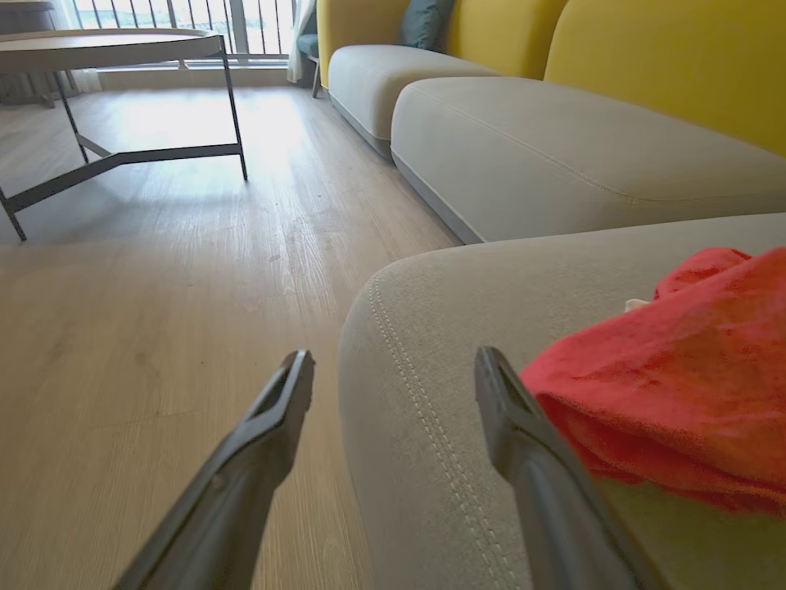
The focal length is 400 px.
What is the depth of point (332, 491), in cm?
55.2
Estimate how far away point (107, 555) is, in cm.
47.6
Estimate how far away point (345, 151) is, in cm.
173.4
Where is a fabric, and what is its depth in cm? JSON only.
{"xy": [599, 165], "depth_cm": 62.7}
